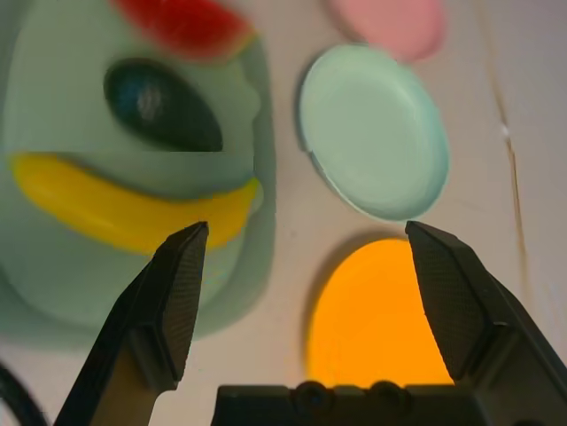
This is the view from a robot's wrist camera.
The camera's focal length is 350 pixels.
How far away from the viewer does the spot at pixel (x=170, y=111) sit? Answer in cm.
24.1 cm
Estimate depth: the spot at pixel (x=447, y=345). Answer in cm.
9.4 cm
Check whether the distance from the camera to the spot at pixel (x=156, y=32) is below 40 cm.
yep
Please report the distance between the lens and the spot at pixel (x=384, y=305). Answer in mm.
335 mm
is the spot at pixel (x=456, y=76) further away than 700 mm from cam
nope
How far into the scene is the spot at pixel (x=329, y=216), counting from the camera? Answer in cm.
32.8 cm
